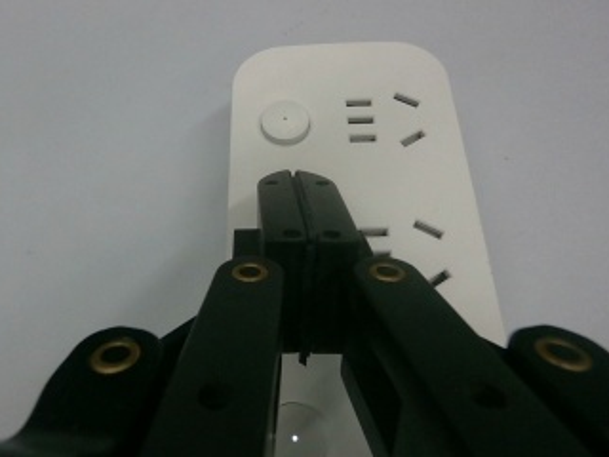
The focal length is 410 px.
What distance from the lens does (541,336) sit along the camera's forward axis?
2.64 inches

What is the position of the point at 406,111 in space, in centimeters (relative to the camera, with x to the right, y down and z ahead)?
(3.1, -3.6, 13.0)

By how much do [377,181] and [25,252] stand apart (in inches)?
4.85

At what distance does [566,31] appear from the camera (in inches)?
7.33

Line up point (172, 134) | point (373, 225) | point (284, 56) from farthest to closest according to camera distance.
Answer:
point (172, 134) → point (284, 56) → point (373, 225)

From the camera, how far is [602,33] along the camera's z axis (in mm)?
186

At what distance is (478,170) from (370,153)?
0.056 metres

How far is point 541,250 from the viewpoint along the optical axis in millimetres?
147

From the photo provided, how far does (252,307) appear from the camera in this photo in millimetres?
67

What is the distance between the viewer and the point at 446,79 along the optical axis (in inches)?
5.32

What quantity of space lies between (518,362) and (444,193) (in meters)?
0.064

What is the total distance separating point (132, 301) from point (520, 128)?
0.156 metres

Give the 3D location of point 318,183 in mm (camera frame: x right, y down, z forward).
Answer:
(3, -11, 107)

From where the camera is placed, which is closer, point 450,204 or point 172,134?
point 450,204

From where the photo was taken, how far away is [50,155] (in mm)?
154

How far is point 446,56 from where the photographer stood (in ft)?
0.590

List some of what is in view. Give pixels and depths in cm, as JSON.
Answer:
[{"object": "round button", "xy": [286, 122], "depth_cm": 12.6}, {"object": "power strip", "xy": [442, 179], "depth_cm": 12.1}]

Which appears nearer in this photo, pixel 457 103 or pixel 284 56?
pixel 284 56
